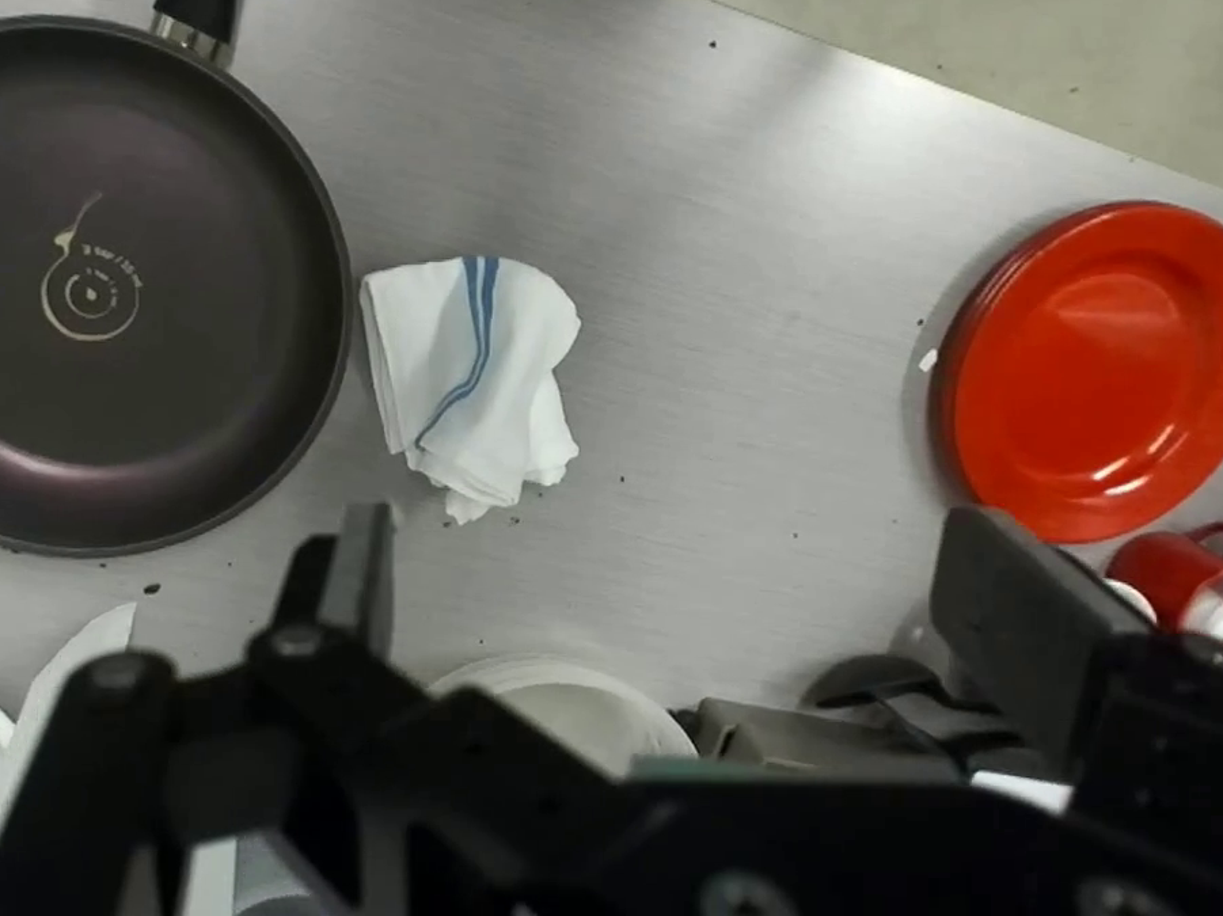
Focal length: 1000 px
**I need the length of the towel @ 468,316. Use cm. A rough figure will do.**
Approx. 16 centimeters

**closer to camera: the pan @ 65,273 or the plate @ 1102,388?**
The pan

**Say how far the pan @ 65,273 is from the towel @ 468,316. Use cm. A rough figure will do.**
Approx. 25 centimeters

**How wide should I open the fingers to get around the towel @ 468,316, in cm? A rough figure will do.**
Approx. 12 centimeters

